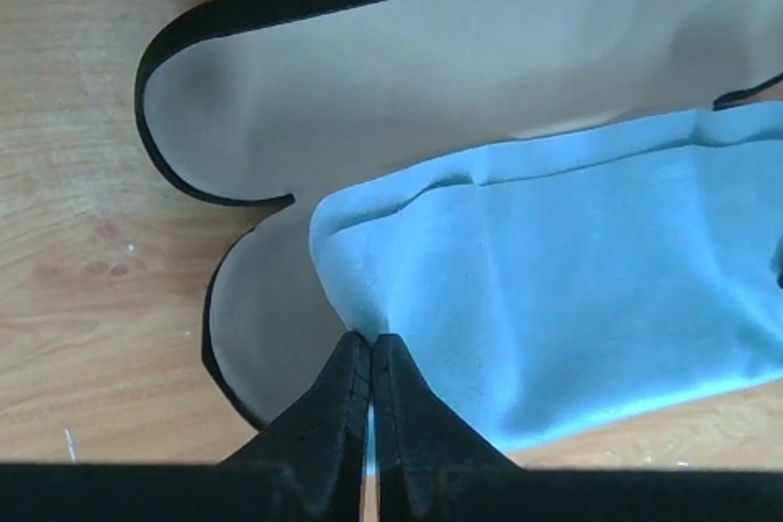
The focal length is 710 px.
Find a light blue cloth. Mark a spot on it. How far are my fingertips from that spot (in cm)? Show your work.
Where the fingertips would meet: at (376, 342), depth ~ 14.9 cm
Light blue cloth: at (562, 259), depth ~ 15.7 cm
Ahead = object depth - fingertip depth = 15.7 - 14.9 = 0.8 cm
Right of the fingertips ~ 4.1 cm
Down from the fingertips ~ -1.7 cm
Distance = sqrt(ahead**2 + right**2 + down**2) = sqrt(0.8**2 + 4.1**2 + (-1.7)**2) = 4.5 cm
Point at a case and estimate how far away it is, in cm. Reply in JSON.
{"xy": [585, 18], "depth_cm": 15.0}
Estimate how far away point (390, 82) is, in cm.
15.4
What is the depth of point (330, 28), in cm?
13.4
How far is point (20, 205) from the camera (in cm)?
16.9
